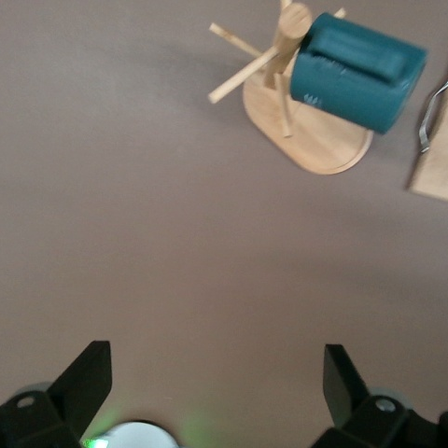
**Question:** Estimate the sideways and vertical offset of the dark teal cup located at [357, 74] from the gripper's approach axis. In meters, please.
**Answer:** right by 0.106, up by 0.177

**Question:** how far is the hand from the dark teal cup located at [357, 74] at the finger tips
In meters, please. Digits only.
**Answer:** 0.255

